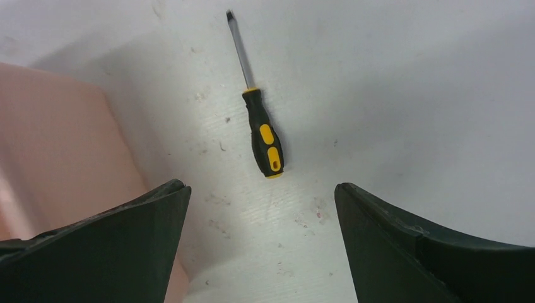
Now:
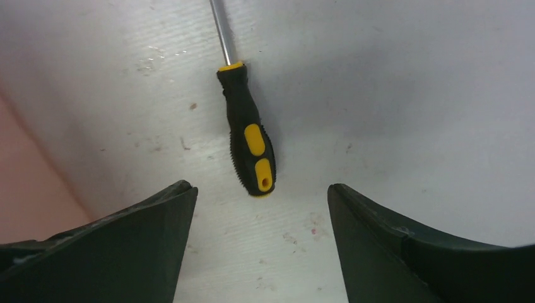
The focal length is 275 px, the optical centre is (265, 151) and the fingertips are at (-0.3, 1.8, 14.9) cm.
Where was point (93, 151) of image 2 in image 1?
[163, 156]
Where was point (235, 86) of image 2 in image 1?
[253, 101]
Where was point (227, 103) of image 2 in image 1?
[248, 113]
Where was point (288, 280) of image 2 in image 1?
[303, 265]
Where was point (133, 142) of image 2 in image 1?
[188, 147]
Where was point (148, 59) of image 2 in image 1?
[201, 92]
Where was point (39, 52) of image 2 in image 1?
[139, 93]
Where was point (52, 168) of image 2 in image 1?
[136, 168]
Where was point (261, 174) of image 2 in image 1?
[272, 158]
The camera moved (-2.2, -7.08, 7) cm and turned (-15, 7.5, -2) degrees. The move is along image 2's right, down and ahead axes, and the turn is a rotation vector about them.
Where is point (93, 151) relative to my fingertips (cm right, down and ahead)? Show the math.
Same point in image 1: (163, 156)
Lens distortion: small
Without the rotation = (163, 156) rotated by (15, -7.5, 2) degrees = (116, 76)
Disparity in y = 76 - 151 = -75 px
Pixels from centre = 76 - 151 = -75 px
Depth = (focal length * move down - pixels from centre * move ahead) / disparity = (275 * (-7.08) - (-75) * 7) / (-75) = (-1947 - (-525)) / (-75) = -1422 / (-75) = 19.0 cm
Right of the camera ≈ -12.1 cm
Down from the camera ≈ 0.0 cm
Offset = (right, down, depth) - fingertips = (-12.1, 0.0, 19.0) - (-0.3, 1.8, 14.9) = (-11.8, -1.8, 4.1) cm
Between the fingers? no
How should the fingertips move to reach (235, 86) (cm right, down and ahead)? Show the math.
Same point in image 1: (253, 101)
Lens distortion: small
Without the rotation = (253, 101) rotated by (15, -7.5, 2) degrees = (217, 18)
Disparity in y = 18 - 86 = -68 px
Pixels from centre = 18 - 151 = -133 px
Depth = (focal length * move down - pixels from centre * move ahead) / disparity = (275 * (-7.08) - (-133) * 7) / (-68) = (-1947 - (-931)) / (-68) = -1016 / (-68) = 14.9 cm
Right of the camera = (x - centre x) * depth / focal length = (235 - 265) * 14.9 / 275 = -1.6 cm
Down from the camera = (y - centre y) * depth / focal length = (86 - 151) * 14.9 / 275 = -3.5 cm
Offset = (right, down, depth) - fingertips = (-1.6, -3.5, 14.9) - (-0.3, 1.8, 14.9) = (-1.3, -5.3, 0.0) cm
Between the fingers? no
